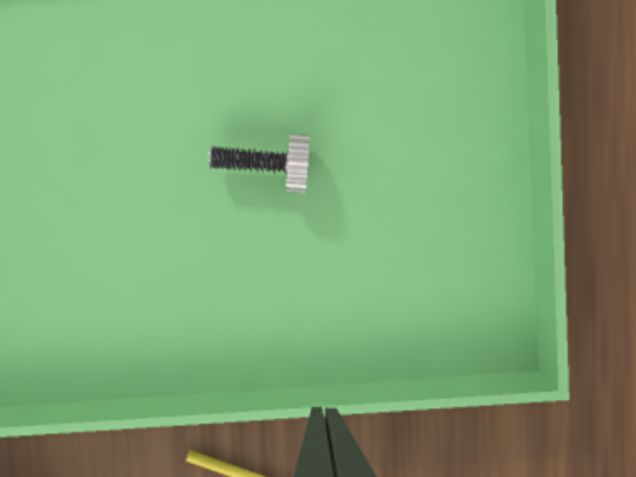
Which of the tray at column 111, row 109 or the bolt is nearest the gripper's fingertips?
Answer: the bolt
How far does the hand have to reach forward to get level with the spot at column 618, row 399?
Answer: 9.6 cm
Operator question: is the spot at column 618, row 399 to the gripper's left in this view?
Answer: no
